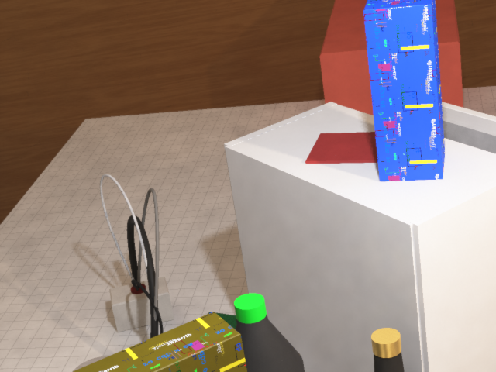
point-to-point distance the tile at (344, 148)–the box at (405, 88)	0.17 m
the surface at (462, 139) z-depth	1.31 m
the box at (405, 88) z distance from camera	1.05 m
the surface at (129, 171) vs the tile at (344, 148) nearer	the tile at (344, 148)
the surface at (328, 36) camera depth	2.14 m
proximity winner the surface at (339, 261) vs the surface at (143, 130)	the surface at (339, 261)
